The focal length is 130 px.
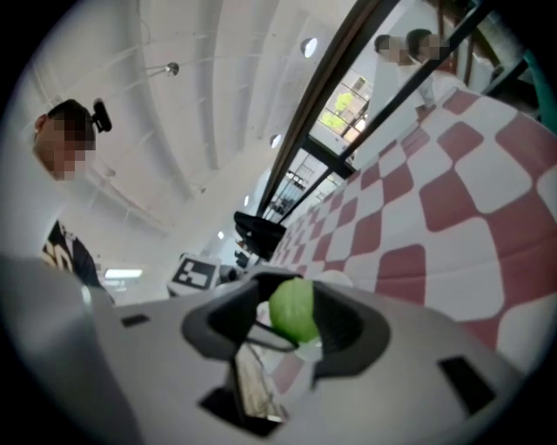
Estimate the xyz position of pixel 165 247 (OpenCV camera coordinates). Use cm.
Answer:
(-401.9, 98.4, 357.1)

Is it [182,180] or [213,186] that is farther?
[213,186]

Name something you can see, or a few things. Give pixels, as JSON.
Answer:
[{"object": "distant cabbage", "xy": [291, 310]}]

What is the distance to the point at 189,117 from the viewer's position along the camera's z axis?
231.4 centimetres

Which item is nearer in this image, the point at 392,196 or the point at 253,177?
the point at 392,196

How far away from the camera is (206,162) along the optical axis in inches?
161.22

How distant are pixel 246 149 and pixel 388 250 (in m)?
6.36

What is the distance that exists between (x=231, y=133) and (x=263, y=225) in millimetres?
4839

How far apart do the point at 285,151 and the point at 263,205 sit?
579 millimetres

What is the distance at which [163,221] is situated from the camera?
323.2 centimetres

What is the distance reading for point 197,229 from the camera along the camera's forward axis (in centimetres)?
422.1

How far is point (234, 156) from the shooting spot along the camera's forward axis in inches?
202.29

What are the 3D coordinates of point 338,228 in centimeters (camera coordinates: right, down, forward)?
(15.0, 2.5, 33.2)

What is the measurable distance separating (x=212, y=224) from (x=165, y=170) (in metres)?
2.45

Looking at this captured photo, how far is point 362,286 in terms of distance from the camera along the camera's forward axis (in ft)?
0.56

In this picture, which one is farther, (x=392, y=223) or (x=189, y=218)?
(x=189, y=218)

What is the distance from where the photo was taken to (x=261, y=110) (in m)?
4.41

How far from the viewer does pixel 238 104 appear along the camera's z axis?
3404mm
